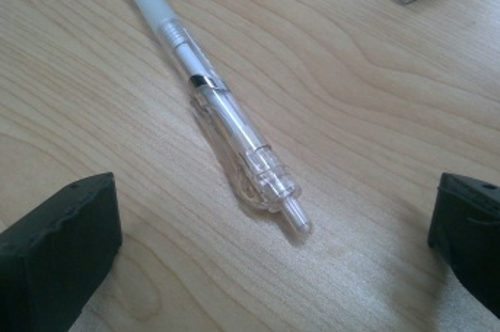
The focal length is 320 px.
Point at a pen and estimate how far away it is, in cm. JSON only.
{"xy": [229, 130], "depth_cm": 10.5}
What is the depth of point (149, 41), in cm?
13.5
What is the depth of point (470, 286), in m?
0.07
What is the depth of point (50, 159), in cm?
11.0
